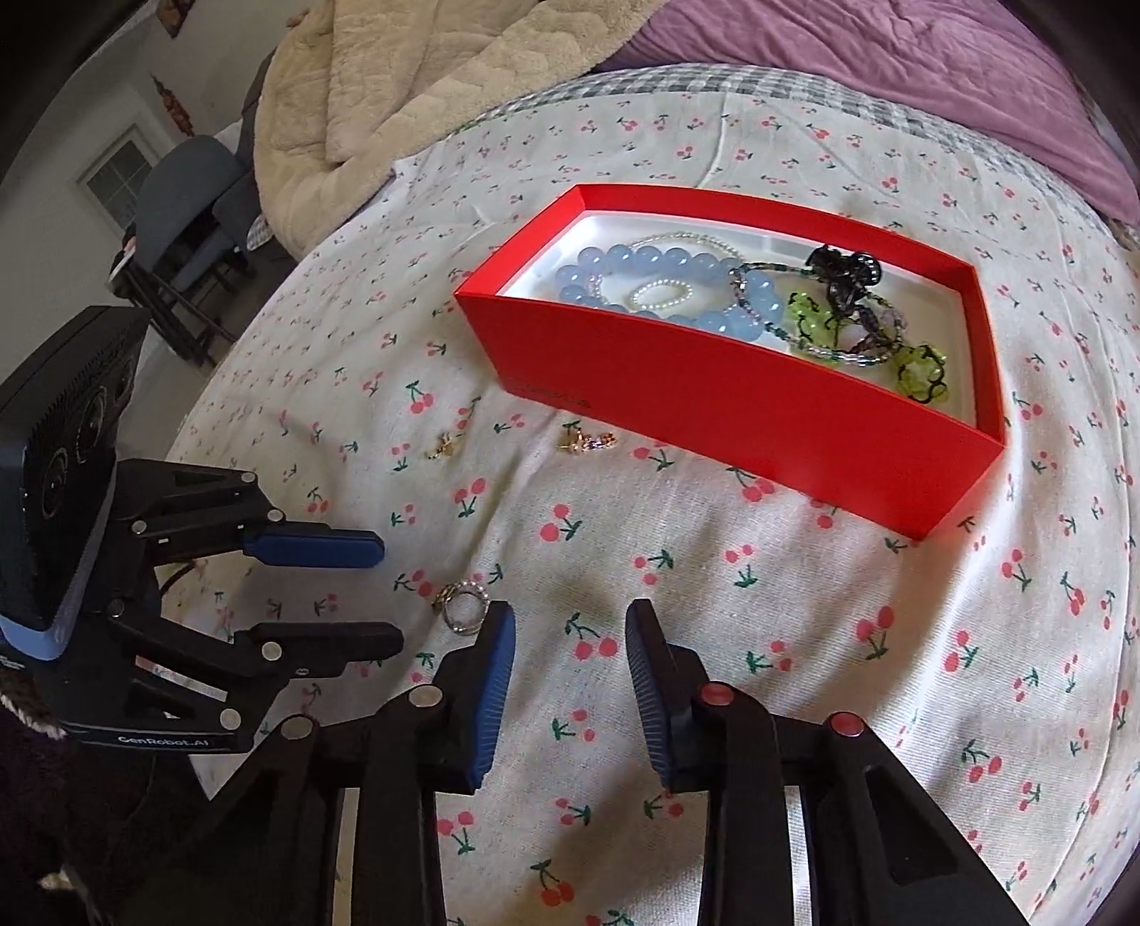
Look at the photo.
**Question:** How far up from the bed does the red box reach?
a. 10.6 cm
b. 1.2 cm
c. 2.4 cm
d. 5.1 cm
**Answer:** d.

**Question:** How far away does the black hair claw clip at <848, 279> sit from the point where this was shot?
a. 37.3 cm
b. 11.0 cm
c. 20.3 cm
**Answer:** b.

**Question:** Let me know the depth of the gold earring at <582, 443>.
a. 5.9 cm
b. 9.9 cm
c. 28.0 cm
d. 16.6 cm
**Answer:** d.

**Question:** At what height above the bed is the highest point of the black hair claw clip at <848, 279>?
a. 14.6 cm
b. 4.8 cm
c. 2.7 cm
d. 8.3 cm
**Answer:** b.

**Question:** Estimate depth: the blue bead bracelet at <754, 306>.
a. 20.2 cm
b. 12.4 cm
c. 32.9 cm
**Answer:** b.

